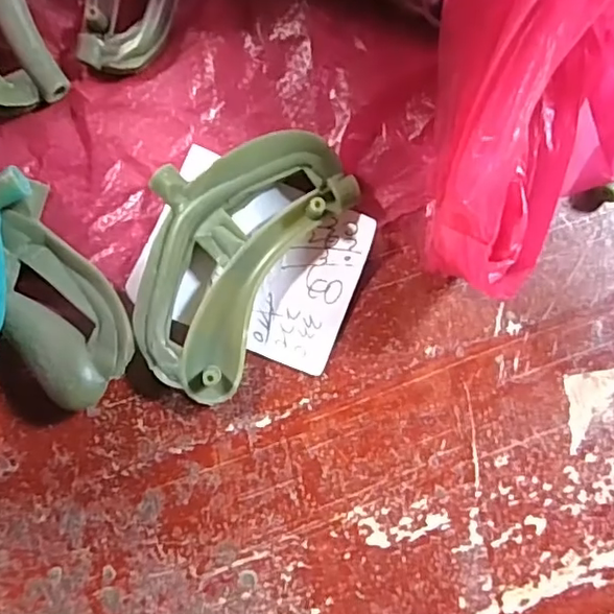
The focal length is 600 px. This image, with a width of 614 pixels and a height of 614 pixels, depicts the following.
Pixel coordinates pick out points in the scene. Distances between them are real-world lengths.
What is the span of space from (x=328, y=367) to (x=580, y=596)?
0.081 metres

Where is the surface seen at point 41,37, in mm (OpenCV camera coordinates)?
(-63, -64, 141)

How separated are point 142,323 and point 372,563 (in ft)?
0.255

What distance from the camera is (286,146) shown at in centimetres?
13.5

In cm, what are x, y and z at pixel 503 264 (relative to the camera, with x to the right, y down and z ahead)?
(4.2, -0.9, 12.8)

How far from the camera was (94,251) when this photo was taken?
14.4 centimetres

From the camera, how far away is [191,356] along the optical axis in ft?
0.451

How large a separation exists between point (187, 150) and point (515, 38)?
77 millimetres

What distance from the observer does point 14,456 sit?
0.462 feet

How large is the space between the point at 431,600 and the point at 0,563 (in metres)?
0.101

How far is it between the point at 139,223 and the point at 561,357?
10.7 centimetres

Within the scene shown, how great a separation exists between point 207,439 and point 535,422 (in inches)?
3.11

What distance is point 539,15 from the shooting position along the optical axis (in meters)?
0.107

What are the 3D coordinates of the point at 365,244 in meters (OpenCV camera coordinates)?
(0.014, -0.015, 0.142)

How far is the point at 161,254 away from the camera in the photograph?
0.450ft

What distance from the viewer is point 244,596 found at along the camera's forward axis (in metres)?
0.140

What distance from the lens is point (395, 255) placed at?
145 mm

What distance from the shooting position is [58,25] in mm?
144
